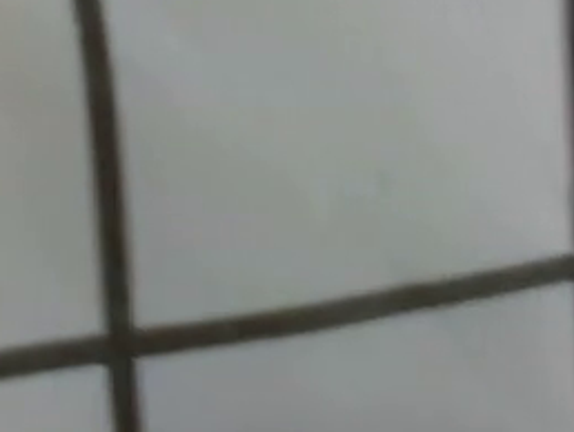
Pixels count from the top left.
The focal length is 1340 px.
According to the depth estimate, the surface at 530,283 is 0.156 meters from the camera.
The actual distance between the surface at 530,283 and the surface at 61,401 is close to 0.056 meters.
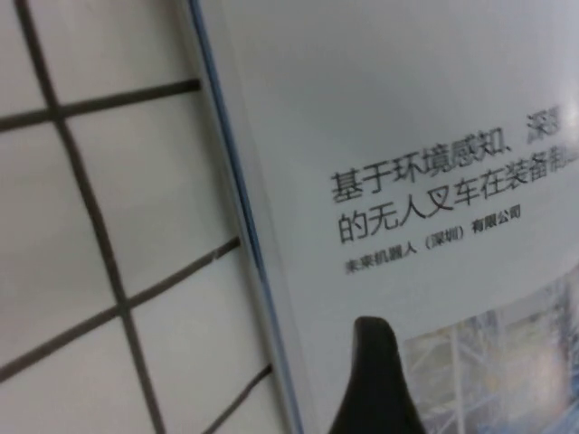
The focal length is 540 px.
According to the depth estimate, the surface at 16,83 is 0.116 meters from the camera.
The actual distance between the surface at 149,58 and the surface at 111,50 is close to 0.012 meters.
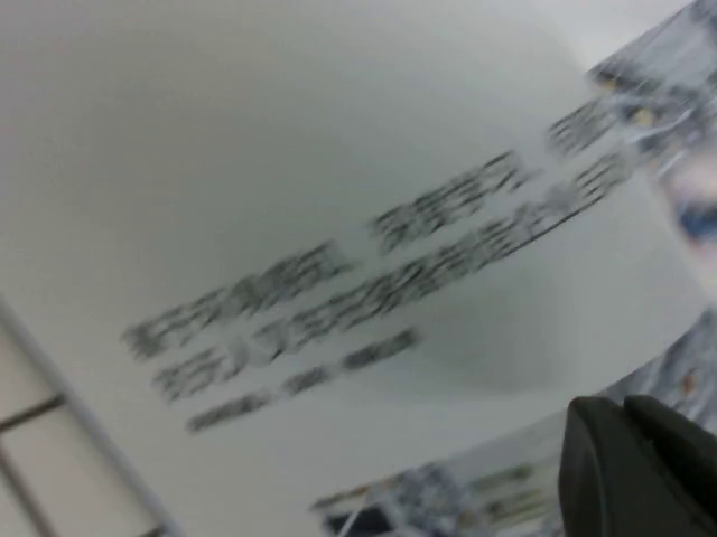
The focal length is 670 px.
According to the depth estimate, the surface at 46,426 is 0.172 meters from the camera.
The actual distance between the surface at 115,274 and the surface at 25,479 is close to 0.055 meters.
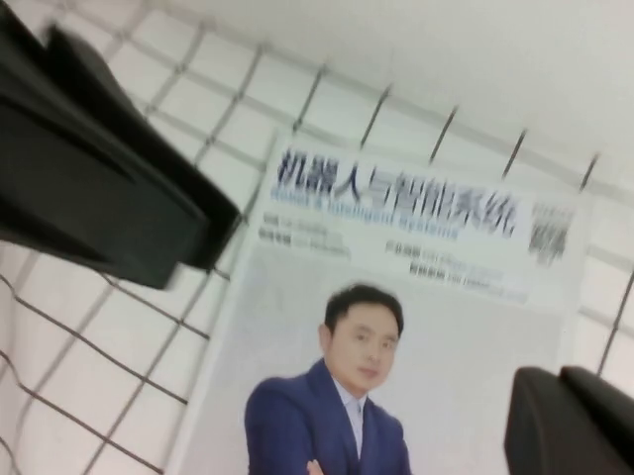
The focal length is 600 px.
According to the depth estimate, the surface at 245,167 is 0.434 meters from the camera.
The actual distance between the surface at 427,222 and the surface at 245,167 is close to 0.136 meters.
